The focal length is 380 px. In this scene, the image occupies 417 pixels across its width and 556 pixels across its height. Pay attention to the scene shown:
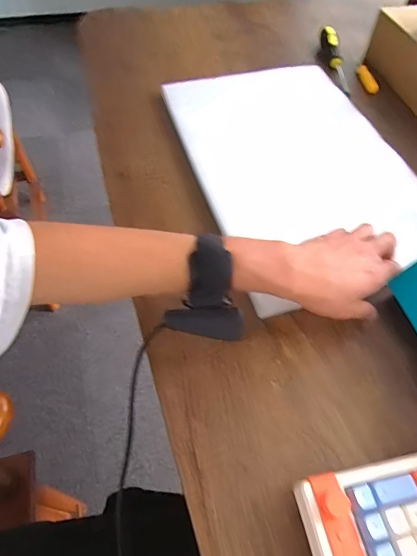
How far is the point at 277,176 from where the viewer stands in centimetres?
63.2

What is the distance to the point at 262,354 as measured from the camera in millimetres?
390

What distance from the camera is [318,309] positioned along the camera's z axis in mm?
348

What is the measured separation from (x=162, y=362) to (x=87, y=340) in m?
0.870

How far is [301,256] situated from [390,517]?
0.210 metres

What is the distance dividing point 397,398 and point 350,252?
14.8 cm

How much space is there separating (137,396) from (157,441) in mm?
132

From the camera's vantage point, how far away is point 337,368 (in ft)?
1.268

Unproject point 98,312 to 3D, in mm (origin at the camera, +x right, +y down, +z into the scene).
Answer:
(-351, 109, 1223)

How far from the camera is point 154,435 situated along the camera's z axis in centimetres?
106.1

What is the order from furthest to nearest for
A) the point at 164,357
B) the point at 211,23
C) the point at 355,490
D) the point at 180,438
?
1. the point at 211,23
2. the point at 164,357
3. the point at 180,438
4. the point at 355,490

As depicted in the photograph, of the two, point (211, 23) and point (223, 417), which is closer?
point (223, 417)

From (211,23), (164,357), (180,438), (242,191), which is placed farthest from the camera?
(211,23)

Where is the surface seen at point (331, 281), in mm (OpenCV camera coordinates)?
(108, 3, 335)

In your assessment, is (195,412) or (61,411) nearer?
(195,412)

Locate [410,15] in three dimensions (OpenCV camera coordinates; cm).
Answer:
(34.9, -45.4, 66.3)

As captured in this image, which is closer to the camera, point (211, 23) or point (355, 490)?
point (355, 490)

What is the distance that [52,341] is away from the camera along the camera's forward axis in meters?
1.184

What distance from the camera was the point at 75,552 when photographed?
48.1 cm

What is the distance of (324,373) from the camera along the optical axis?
1.259 feet

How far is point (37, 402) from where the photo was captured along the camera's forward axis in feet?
3.509

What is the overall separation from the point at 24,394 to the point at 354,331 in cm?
99.1

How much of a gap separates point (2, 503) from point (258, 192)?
1.964ft
